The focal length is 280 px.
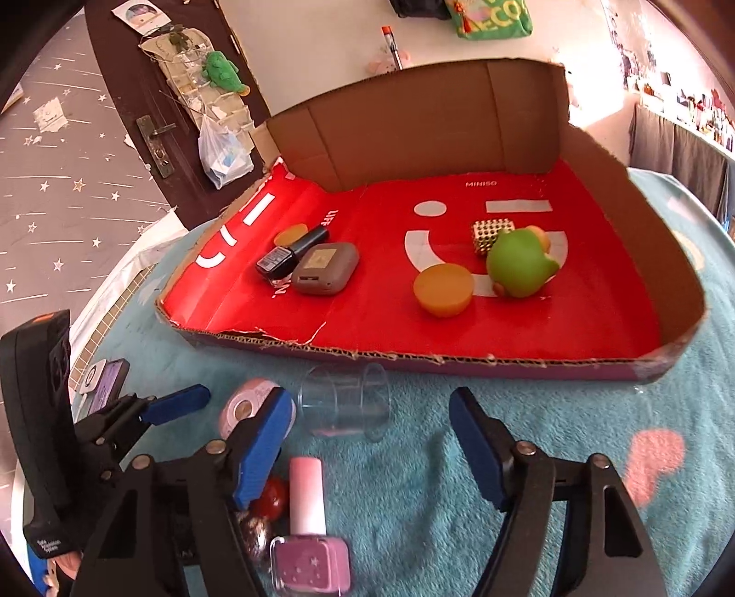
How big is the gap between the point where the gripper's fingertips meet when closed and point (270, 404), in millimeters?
48

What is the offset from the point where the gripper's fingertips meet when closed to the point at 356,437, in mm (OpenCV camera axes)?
(-8, 27, 13)

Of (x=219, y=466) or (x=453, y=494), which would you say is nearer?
(x=219, y=466)

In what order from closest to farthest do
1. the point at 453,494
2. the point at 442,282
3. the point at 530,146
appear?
the point at 453,494
the point at 442,282
the point at 530,146

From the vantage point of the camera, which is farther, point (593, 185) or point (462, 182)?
point (462, 182)

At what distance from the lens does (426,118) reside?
24.5 cm

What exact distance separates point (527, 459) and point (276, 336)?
7.11 inches

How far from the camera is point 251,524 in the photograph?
10.1cm

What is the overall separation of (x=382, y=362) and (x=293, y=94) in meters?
1.49

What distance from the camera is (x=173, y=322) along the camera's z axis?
21.0cm

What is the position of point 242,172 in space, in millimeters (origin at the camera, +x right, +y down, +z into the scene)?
(-488, -569, 906)

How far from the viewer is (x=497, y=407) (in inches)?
5.04

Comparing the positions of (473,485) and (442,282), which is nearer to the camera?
(473,485)

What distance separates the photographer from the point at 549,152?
22.2cm

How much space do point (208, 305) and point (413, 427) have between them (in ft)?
0.70

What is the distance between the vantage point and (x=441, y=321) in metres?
0.17

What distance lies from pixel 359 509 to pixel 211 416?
13.2 cm

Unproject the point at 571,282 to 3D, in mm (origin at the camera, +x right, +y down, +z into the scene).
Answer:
(137, -25, 153)

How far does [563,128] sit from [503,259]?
20.0cm

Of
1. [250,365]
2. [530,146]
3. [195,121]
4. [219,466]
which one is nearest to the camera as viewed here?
[219,466]

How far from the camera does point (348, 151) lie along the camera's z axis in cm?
30.5

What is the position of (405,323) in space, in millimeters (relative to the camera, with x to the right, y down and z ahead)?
(24, 3, 177)

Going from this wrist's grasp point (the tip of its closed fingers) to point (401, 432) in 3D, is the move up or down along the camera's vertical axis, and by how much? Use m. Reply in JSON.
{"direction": "down", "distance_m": 0.022}

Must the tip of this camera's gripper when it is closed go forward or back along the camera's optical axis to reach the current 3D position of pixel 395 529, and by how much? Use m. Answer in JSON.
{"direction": "back", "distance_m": 0.025}

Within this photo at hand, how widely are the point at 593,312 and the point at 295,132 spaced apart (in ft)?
1.21

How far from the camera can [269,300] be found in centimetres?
24.0

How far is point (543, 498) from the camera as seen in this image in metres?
0.05
